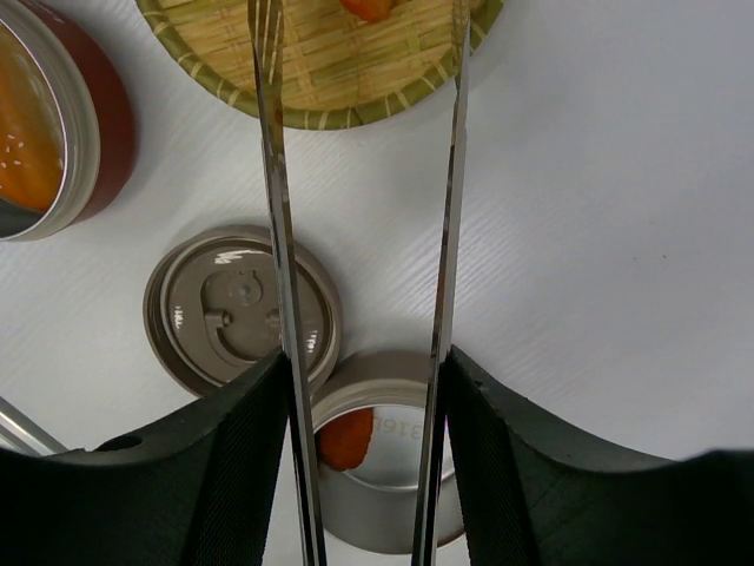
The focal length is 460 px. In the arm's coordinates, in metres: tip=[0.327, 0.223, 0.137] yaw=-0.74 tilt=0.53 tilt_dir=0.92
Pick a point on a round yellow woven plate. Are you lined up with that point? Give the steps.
Round yellow woven plate: pixel (351, 71)
Going straight down, the gripper lands at: (379, 251)
Gap right in the picture ≈ -0.014 m
Gap up in the picture ≈ 0.092 m
Picture right, in the arm's axes = (cos(yaw), sin(yaw)) = (cos(-0.74), sin(-0.74)) = (0.738, -0.674)
Picture up, in the arm's axes = (-sin(yaw), cos(yaw)) = (0.674, 0.738)
Move = gap right × picture right + gap up × picture up = -0.014 × (0.738, -0.674) + 0.092 × (0.674, 0.738) = (0.052, 0.077) m
New position = tip + move = (0.327, 0.223) + (0.052, 0.077) = (0.379, 0.300) m
Length of the move = √(0.052² + 0.077²) = 0.093 m
Lined up (within 0.02 m)? 0.093 ≥ 0.02, so no
